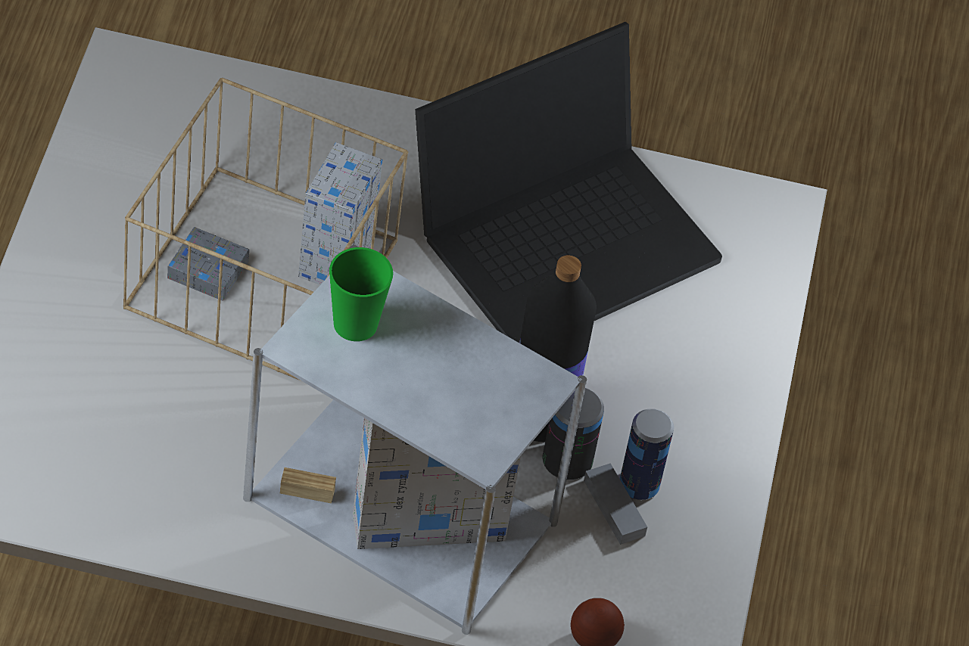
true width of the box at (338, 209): 0.08 m
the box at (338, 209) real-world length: 0.18 m
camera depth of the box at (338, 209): 4.23 m
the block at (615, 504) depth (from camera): 4.15 m
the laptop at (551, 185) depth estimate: 4.49 m
